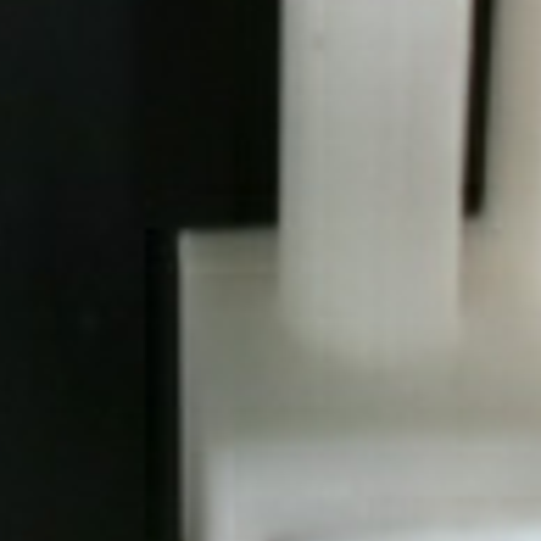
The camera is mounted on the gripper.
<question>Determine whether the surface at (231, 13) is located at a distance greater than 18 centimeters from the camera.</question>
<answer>no</answer>
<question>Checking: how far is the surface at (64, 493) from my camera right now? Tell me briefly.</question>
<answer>Depth: 11 centimeters.</answer>
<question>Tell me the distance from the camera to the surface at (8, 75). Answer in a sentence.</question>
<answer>The camera is 10 centimeters from the surface at (8, 75).</answer>
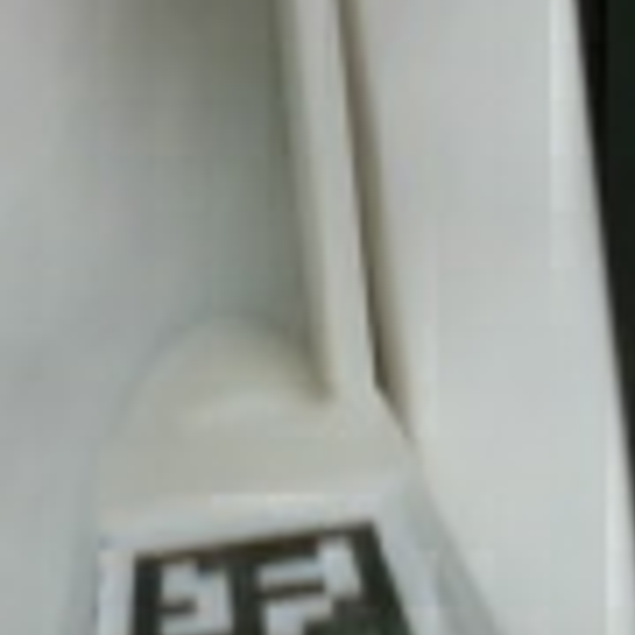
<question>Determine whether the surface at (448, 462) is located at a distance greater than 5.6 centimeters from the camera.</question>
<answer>yes</answer>
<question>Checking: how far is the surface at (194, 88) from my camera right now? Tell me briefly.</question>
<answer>Depth: 13 centimeters.</answer>
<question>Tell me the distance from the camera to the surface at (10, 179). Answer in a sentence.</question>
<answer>The camera is 13 centimeters from the surface at (10, 179).</answer>
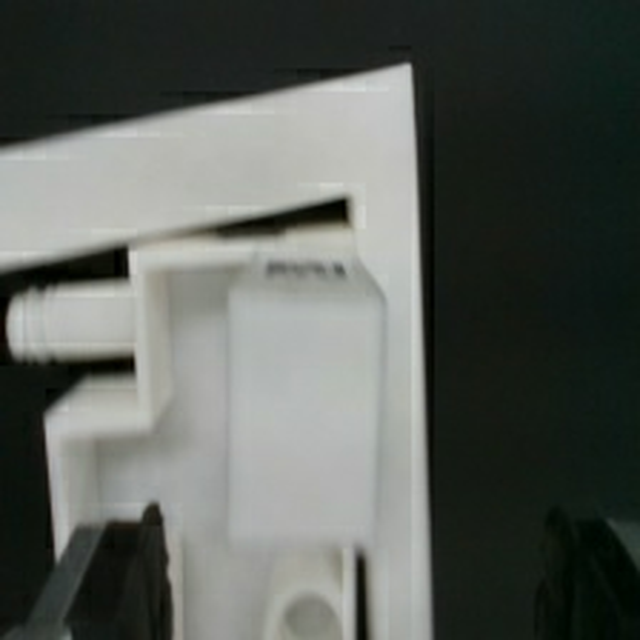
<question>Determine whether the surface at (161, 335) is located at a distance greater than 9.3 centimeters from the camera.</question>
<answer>yes</answer>
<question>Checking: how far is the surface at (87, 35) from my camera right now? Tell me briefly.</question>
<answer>Depth: 16 centimeters.</answer>
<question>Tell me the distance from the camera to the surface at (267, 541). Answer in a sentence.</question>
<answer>The camera is 9 centimeters from the surface at (267, 541).</answer>
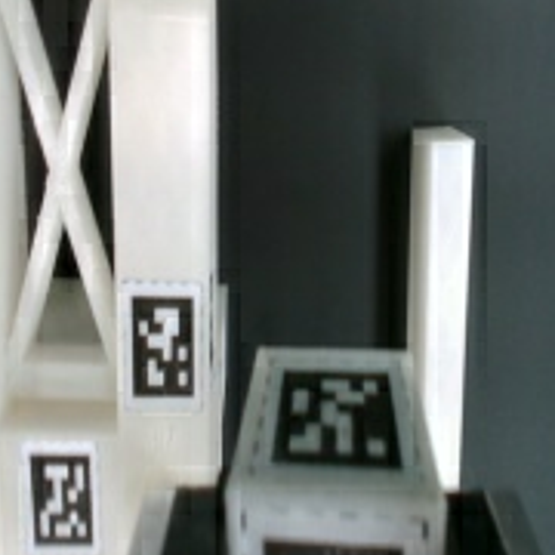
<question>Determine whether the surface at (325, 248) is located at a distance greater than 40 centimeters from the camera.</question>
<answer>no</answer>
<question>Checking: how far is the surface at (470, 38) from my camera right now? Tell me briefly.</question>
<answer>Depth: 25 centimeters.</answer>
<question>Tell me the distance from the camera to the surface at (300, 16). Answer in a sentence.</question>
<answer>The camera is 25 centimeters from the surface at (300, 16).</answer>
